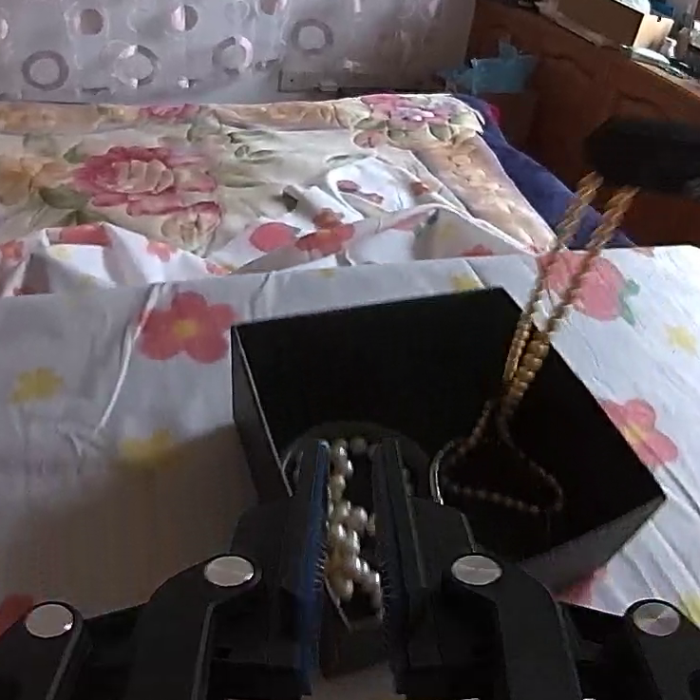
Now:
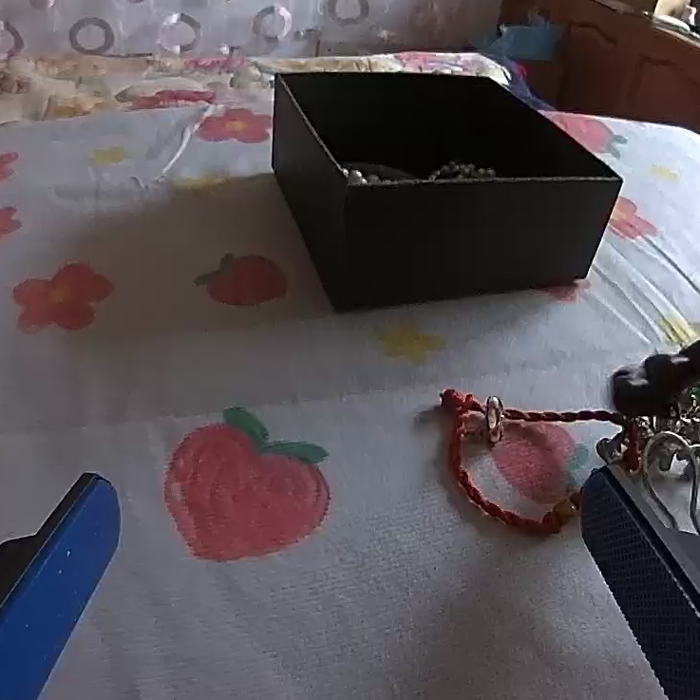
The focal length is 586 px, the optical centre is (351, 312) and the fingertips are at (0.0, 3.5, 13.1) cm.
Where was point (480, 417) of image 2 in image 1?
out of view
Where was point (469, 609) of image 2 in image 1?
out of view
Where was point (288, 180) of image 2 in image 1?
[251, 443]
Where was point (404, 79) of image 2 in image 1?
[386, 312]
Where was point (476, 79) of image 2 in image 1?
[479, 289]
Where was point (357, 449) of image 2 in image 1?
out of view
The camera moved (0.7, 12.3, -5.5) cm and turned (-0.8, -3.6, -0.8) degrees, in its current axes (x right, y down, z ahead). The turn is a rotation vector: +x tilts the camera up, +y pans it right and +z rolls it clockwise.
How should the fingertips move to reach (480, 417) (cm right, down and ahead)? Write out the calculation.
In image 1: out of view, so can't triangulate
Estimated depth ~ 19.5 cm
Right of the camera ~ 4.4 cm
Down from the camera ~ 3.6 cm
Offset = (right, down, depth) - fingertips = (4.4, 3.6, 19.5) - (0.0, 3.5, 13.1) = (4.4, 0.1, 6.4) cm
Between the fingers? no
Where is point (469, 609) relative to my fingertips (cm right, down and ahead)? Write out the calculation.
In image 1: out of view, so can't triangulate
Estimated depth ~ 14.2 cm
Right of the camera ~ 3.2 cm
Down from the camera ~ 8.1 cm
Offset = (right, down, depth) - fingertips = (3.2, 8.1, 14.2) - (0.0, 3.5, 13.1) = (3.2, 4.6, 1.1) cm
Between the fingers? no
